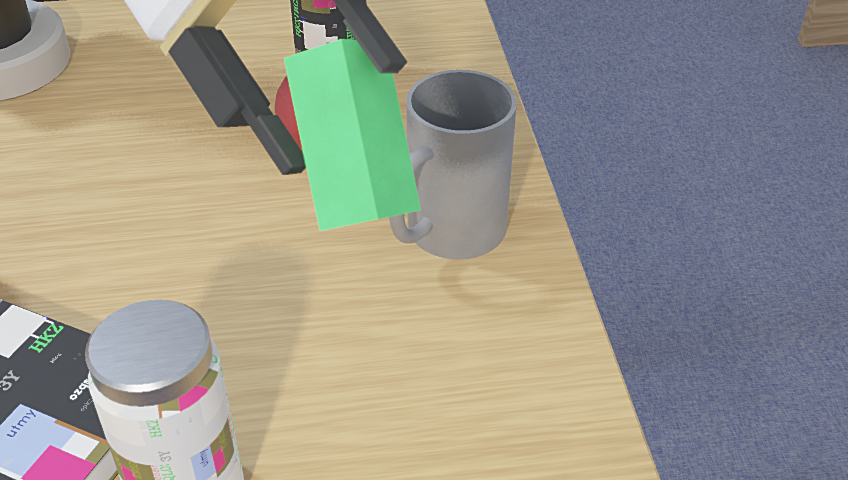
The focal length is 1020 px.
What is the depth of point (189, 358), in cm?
46.8
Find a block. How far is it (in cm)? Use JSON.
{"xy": [351, 135], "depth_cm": 38.5}
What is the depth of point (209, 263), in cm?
69.8
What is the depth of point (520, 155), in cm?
78.7
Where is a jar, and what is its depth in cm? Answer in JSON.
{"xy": [162, 394], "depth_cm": 46.2}
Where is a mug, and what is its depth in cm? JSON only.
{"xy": [459, 163], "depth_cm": 64.5}
